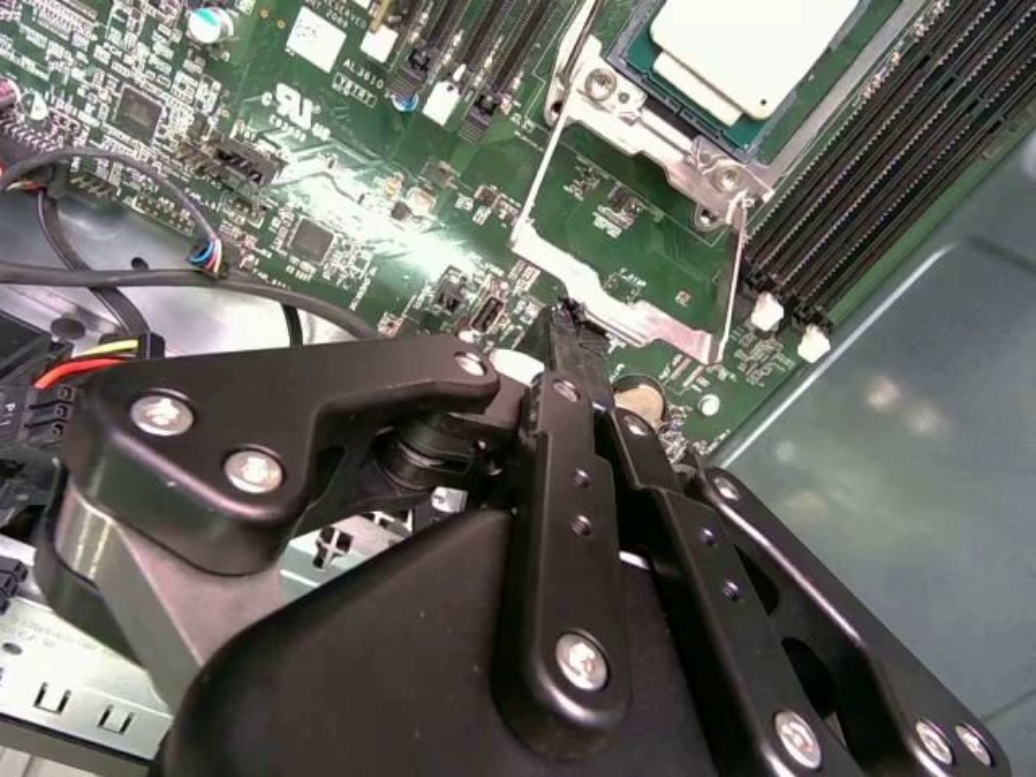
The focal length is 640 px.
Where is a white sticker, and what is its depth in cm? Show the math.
Position in the image: (314, 39)
Edges: (294, 27), (339, 53)
Size in the image = √((339 − 294)² + (53 − 27)²) = 52 px
Physical size ≈ 1.3 cm
Distance = focal length × physical size / size in the image = 640 × 1.3 / 52 = 16.0 cm
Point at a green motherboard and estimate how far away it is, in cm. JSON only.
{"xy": [353, 201], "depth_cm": 19.7}
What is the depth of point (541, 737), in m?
0.059
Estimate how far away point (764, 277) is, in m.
0.199
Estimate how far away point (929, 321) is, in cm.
18.8
